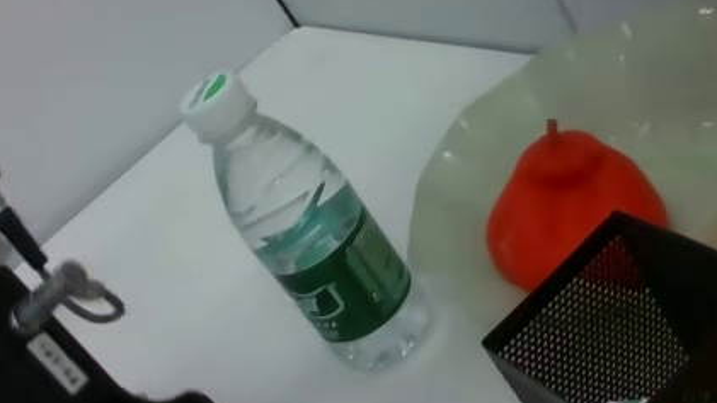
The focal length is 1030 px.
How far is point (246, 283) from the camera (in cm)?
68.8
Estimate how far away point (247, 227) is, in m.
0.50
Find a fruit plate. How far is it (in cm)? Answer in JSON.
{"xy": [709, 85], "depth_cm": 54.7}
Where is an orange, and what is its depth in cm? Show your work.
Pixel: (569, 210)
Opposite edges: (488, 231), (634, 161)
Apparent span = sqrt((634 - 488)^2 + (231 - 161)^2) = 162 px
True span ≈ 7.8 cm
Depth = focal length * true span / apparent span = 1030 * 7.8 / 162 = 49.6 cm
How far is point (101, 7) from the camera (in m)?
0.91
